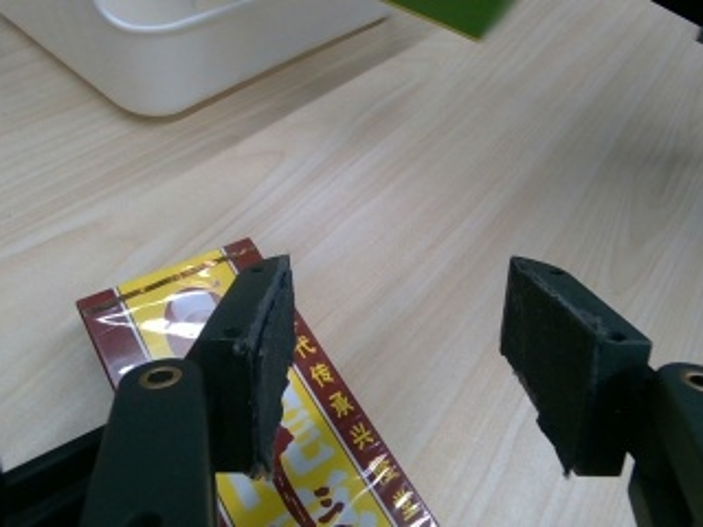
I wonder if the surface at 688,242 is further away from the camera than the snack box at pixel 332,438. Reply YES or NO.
YES
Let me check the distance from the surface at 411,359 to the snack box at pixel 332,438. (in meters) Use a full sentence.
The actual distance between the surface at 411,359 and the snack box at pixel 332,438 is close to 0.058 m.
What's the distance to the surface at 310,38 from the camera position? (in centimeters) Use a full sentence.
The camera sees the surface at 310,38 at a depth of 26.9 cm.
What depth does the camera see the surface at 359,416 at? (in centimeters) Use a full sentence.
In camera coordinates, the surface at 359,416 has a depth of 14.3 cm.
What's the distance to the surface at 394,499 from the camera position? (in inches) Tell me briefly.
The surface at 394,499 sits 5.2 in from the camera.
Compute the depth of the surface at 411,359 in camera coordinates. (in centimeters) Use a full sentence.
Measured from the camera, the surface at 411,359 is 18.6 cm away.
